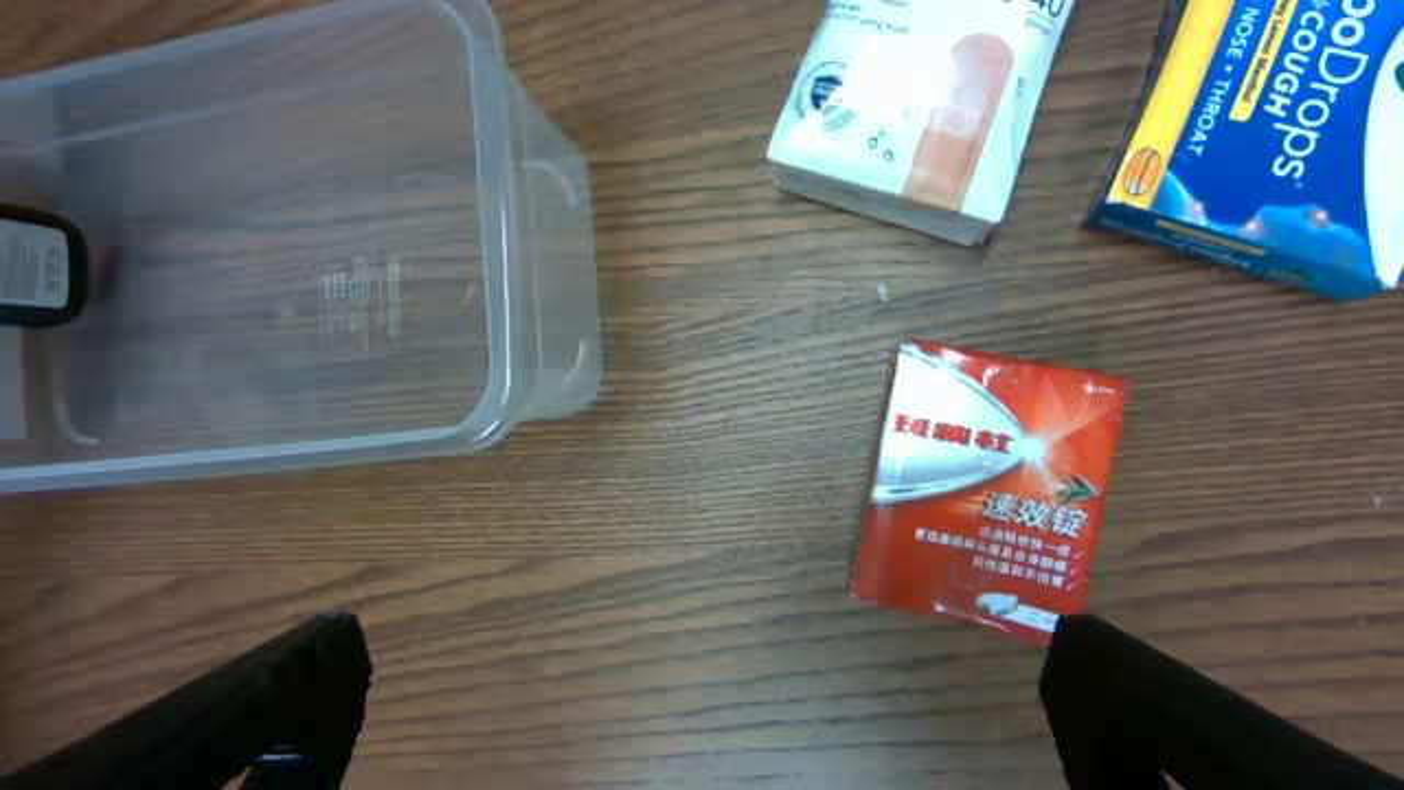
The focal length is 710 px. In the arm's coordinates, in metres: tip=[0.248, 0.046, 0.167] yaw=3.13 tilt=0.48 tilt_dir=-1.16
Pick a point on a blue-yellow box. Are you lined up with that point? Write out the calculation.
Blue-yellow box: at (1255, 183)
Going straight down, the gripper lands at: (795, 491)
Error right in the picture ≈ 0.137 m
Error up in the picture ≈ 0.099 m
Picture right, in the arm's axes = (cos(yaw), sin(yaw)) = (cos(3.13), sin(3.13)) = (-1.000, 0.012)
Picture up, in the arm's axes = (-sin(yaw), cos(yaw)) = (-0.012, -1.000)
Move = error right × picture right + error up × picture up = 0.137 × (-1.000, 0.012) + 0.099 × (-0.012, -1.000) = (-0.138, -0.097) m
New position = tip + move = (0.248, 0.046) + (-0.138, -0.097) = (0.110, -0.051) m
Distance to move = √((-0.138)² + (-0.097)²) = 0.169 m
Lined up (within 0.02 m)? 0.169 ≥ 0.02, so no
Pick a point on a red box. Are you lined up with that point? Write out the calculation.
Red box: at (1001, 426)
Going straight down, the gripper lands at: (795, 491)
Error right in the picture ≈ 0.067 m
Error up in the picture ≈ 0.026 m
Picture right, in the arm's axes = (cos(yaw), sin(yaw)) = (cos(3.13), sin(3.13)) = (-1.000, 0.012)
Picture up, in the arm's axes = (-sin(yaw), cos(yaw)) = (-0.012, -1.000)
Move = error right × picture right + error up × picture up = 0.067 × (-1.000, 0.012) + 0.026 × (-0.012, -1.000) = (-0.067, -0.025) m
New position = tip + move = (0.248, 0.046) + (-0.067, -0.025) = (0.181, 0.021) m
Distance to move = √((-0.067)² + (-0.025)²) = 0.072 m
Lined up (within 0.02 m)? 0.072 ≥ 0.02, so no
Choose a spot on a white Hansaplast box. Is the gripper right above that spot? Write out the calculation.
White Hansaplast box: at (904, 128)
Going straight down, the gripper lands at: (795, 491)
Error right in the picture ≈ 0.037 m
Error up in the picture ≈ 0.121 m
Picture right, in the arm's axes = (cos(yaw), sin(yaw)) = (cos(3.13), sin(3.13)) = (-1.000, 0.012)
Picture up, in the arm's axes = (-sin(yaw), cos(yaw)) = (-0.012, -1.000)
Move = error right × picture right + error up × picture up = 0.037 × (-1.000, 0.012) + 0.121 × (-0.012, -1.000) = (-0.038, -0.121) m
New position = tip + move = (0.248, 0.046) + (-0.038, -0.121) = (0.210, -0.075) m
Distance to move = √((-0.038)² + (-0.121)²) = 0.127 m
Lined up (within 0.02 m)? 0.127 ≥ 0.02, so no
